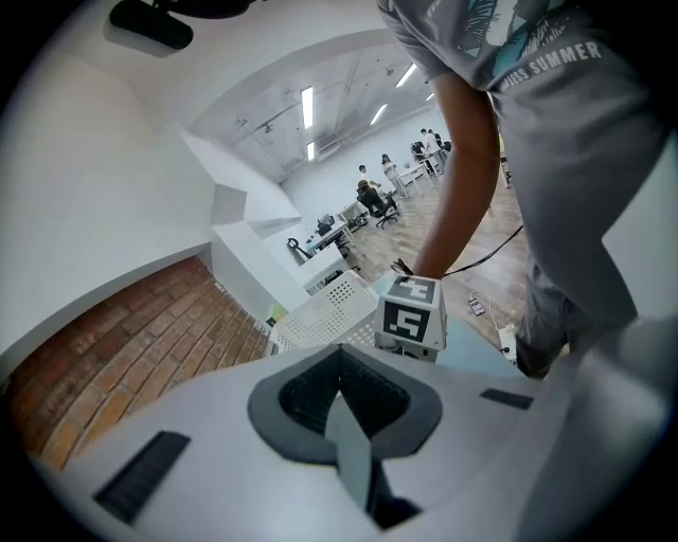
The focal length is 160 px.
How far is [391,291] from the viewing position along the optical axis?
7.23 inches

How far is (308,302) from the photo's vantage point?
0.548 meters

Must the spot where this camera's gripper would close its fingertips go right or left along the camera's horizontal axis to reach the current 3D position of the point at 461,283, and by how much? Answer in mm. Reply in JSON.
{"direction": "right", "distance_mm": 1152}

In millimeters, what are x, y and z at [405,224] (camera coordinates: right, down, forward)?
(1404, -965, 3210)

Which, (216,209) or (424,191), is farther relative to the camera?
(424,191)

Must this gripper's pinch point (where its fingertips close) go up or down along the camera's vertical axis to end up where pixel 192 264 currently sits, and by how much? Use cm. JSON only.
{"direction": "up", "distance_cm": 8.3}

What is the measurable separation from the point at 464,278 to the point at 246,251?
1.822m

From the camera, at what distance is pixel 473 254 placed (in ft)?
4.768

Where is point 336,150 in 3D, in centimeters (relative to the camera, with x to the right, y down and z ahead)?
(-9.6, -367.7, 425.8)

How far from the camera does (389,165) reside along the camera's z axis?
4032 millimetres

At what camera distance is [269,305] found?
0.863 metres

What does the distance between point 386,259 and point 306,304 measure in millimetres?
2252

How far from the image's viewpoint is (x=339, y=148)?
13.897 feet

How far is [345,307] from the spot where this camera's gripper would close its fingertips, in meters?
0.455

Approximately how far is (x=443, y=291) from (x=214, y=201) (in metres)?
1.876

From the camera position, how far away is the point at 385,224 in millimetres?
4027

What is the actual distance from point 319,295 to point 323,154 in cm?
521.4

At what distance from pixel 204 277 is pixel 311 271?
1.060m

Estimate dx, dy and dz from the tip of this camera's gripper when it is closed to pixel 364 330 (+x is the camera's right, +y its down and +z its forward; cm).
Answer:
(4.7, 7.9, 22.1)

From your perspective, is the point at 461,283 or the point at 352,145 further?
the point at 352,145

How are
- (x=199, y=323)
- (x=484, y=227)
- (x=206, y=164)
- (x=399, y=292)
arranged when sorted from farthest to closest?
(x=484, y=227) > (x=206, y=164) > (x=199, y=323) > (x=399, y=292)

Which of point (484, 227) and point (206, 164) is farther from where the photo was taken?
point (484, 227)

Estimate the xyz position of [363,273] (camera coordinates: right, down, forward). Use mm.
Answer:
(414, 63, 2686)

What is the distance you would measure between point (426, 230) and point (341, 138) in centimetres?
394.8

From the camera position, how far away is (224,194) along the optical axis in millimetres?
707

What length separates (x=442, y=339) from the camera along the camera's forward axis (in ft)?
0.512

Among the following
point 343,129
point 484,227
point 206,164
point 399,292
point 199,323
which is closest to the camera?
point 399,292
